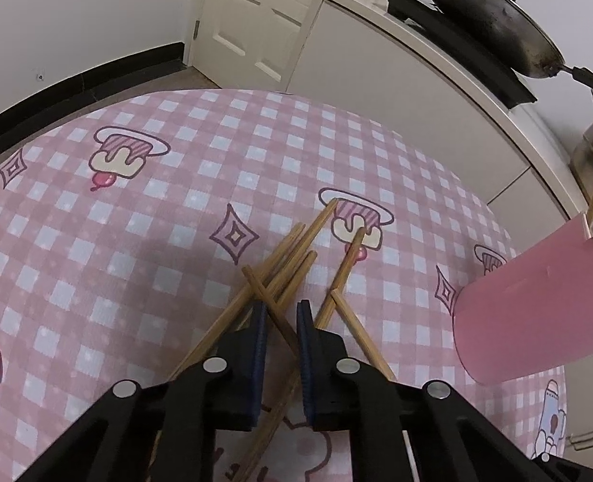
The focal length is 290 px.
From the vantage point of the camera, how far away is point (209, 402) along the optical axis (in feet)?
0.216

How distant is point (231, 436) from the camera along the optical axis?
0.336 ft

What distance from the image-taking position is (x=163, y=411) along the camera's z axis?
0.063 m

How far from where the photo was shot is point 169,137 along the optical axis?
16.6 cm

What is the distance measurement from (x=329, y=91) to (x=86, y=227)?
41.4 cm

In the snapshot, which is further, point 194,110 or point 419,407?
point 194,110

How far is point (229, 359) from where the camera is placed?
82 millimetres

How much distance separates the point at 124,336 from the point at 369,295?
0.126m

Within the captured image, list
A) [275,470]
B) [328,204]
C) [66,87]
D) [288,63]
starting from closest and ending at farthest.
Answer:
[275,470] < [328,204] < [288,63] < [66,87]

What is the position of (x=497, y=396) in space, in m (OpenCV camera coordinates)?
(0.147, 0.112, 0.156)

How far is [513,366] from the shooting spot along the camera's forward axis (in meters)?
0.130

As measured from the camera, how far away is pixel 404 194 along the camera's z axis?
0.213 meters

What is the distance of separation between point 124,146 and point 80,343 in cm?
11.7

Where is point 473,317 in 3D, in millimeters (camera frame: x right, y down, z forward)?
(112, 48, 158)

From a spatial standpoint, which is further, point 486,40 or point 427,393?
point 486,40

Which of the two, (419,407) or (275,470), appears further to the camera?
(275,470)

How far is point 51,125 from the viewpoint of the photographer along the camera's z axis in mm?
880

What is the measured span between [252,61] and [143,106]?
1.134 meters

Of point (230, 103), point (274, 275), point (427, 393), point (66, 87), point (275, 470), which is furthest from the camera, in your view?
point (66, 87)

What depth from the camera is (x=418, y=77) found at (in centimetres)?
32.6

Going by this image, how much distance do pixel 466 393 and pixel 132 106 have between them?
0.972 feet

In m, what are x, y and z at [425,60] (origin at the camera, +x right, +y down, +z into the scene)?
(0.171, -0.234, 0.307)

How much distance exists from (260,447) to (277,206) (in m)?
0.126
